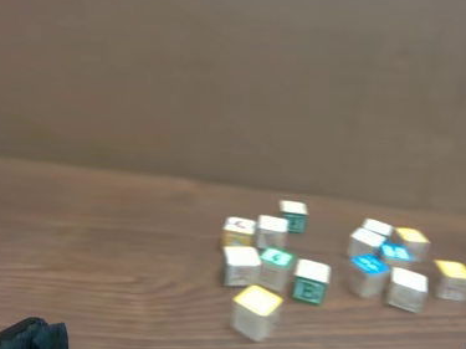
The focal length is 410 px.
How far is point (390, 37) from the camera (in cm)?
55.1
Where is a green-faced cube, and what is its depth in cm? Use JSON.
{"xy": [312, 275], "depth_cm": 39.6}
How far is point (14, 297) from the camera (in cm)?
35.5
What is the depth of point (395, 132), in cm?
60.9
